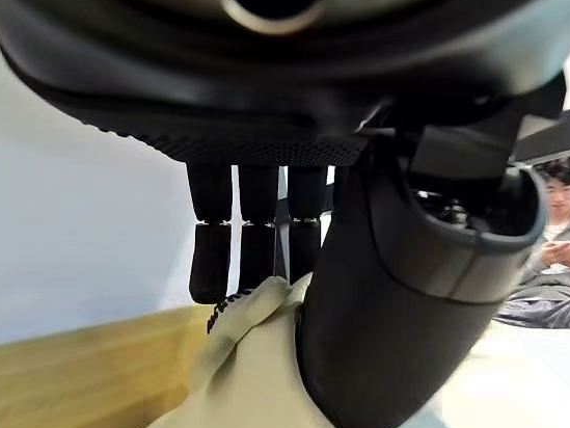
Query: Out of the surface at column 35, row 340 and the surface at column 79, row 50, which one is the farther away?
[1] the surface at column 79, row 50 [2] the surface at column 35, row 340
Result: 2
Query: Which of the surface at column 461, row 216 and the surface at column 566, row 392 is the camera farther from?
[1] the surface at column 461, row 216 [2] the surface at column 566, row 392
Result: 2
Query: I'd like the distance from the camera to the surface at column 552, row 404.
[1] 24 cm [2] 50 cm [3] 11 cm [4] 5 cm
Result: 3
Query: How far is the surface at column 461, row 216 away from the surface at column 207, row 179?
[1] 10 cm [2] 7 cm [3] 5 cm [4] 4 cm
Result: 1
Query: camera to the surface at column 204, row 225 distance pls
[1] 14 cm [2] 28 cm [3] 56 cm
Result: 1
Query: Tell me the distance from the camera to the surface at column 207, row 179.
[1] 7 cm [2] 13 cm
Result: 2
